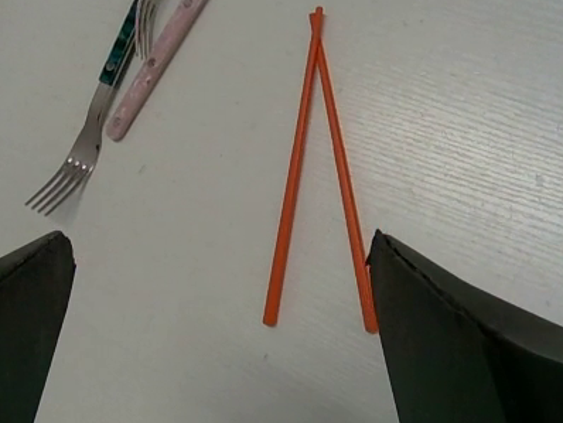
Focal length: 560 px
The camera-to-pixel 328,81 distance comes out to 32 centimeters.
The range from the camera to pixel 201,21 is 36 centimeters.
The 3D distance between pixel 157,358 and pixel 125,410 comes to 4 centimeters.
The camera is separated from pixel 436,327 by 10 centimeters.
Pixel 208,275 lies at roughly 34 centimeters from the camera.
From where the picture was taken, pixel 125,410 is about 34 centimeters away.
